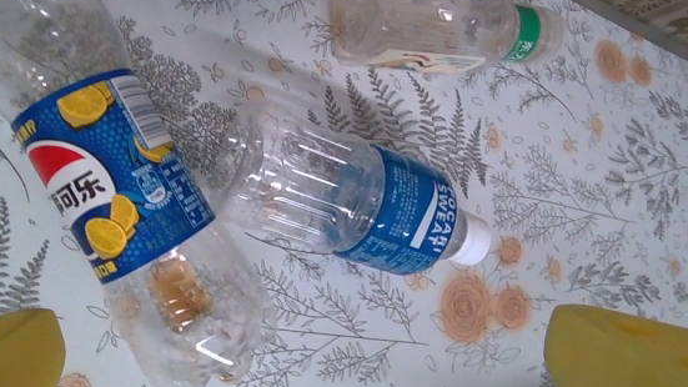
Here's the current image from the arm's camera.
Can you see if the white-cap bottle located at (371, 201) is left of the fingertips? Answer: no
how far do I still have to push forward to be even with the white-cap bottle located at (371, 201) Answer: Around 13.3 cm forward.
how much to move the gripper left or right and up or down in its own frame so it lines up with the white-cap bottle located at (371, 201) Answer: Move 3.5 cm right and 5.3 cm down.
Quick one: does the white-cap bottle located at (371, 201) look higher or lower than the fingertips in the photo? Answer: The white-cap bottle located at (371, 201) is higher in the photo.
